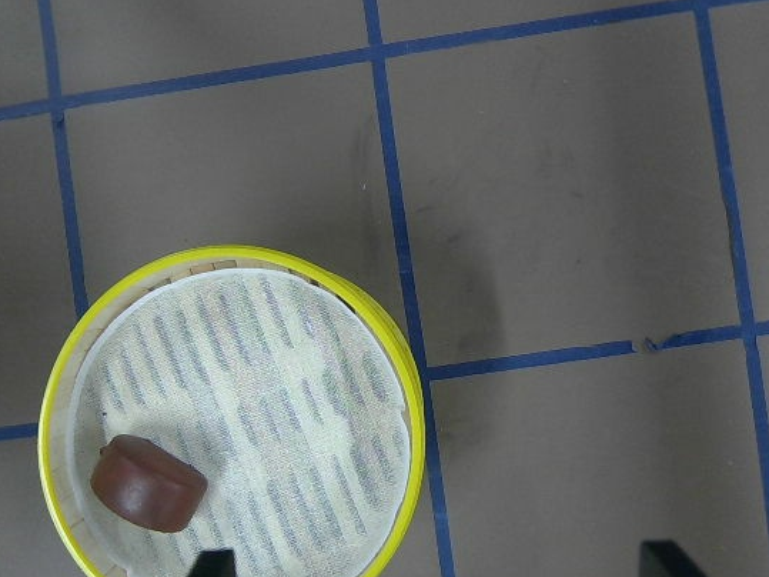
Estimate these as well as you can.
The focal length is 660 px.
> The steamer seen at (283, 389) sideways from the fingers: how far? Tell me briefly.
About 7.4 cm to the left, I think.
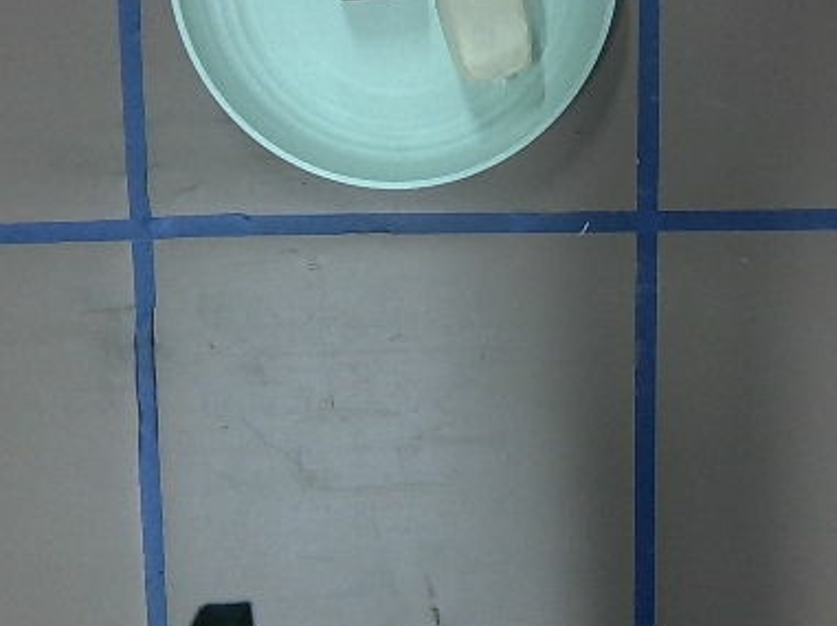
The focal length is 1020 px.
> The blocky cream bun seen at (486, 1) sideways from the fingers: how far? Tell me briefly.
About 1.0 cm to the left, I think.
